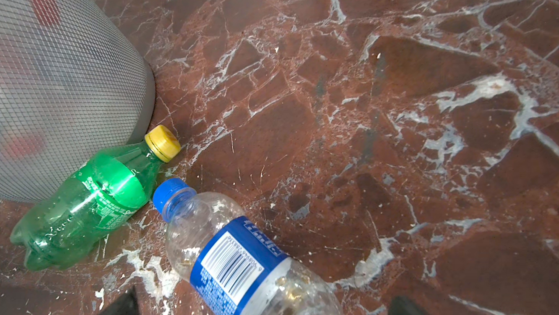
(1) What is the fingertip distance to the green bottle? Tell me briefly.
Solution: Around 17.7 cm to the green bottle.
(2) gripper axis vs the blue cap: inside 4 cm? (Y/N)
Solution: N.
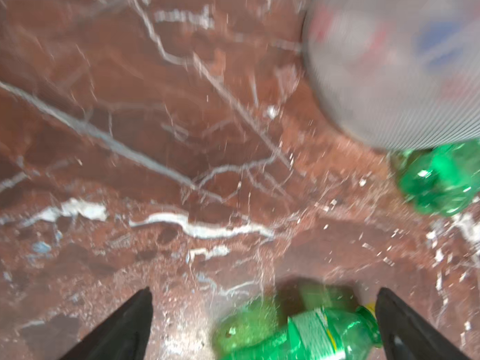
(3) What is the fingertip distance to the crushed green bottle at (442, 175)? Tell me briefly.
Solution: Around 22.0 cm to the crushed green bottle at (442, 175).
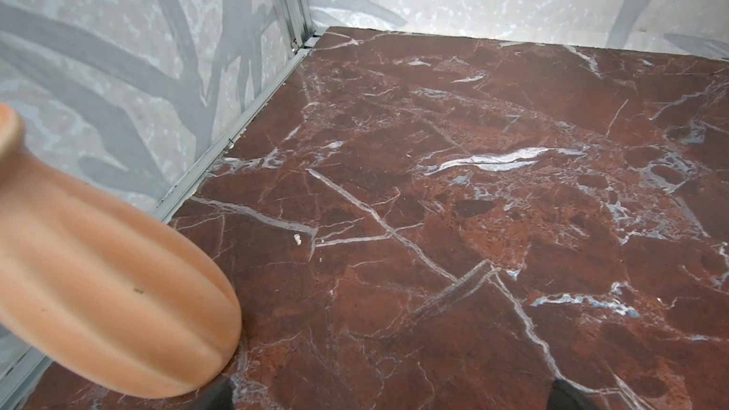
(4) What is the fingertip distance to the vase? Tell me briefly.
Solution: Around 9.7 cm to the vase.
